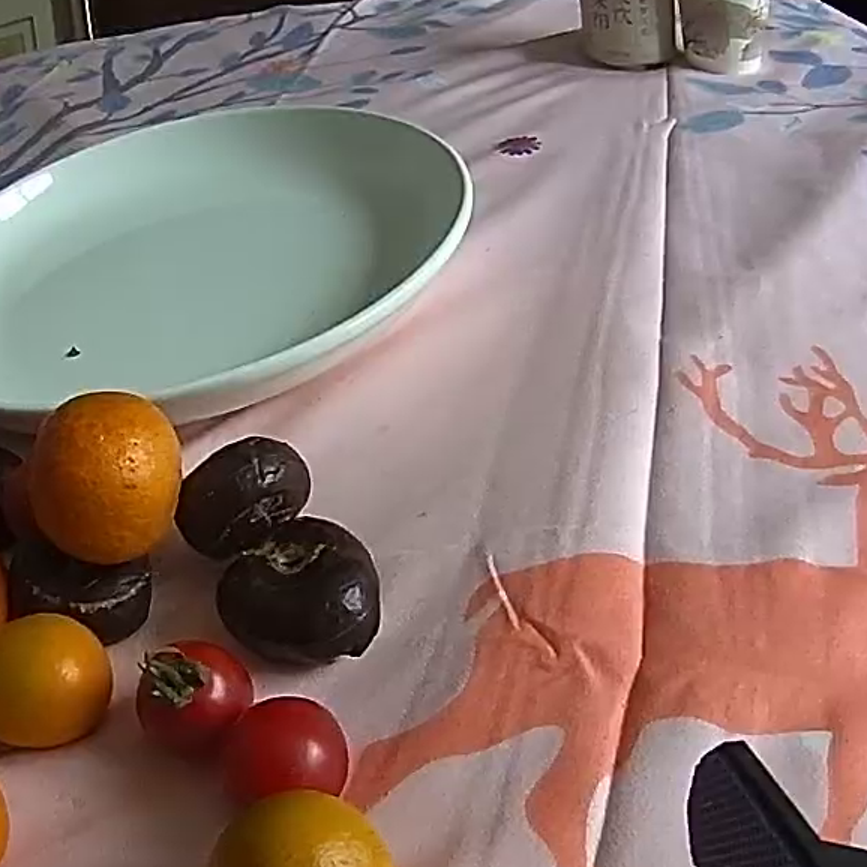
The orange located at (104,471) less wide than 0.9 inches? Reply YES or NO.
NO
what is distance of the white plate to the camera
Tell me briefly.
About 16.2 inches.
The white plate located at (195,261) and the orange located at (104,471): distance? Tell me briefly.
I'd say 8.1 inches.
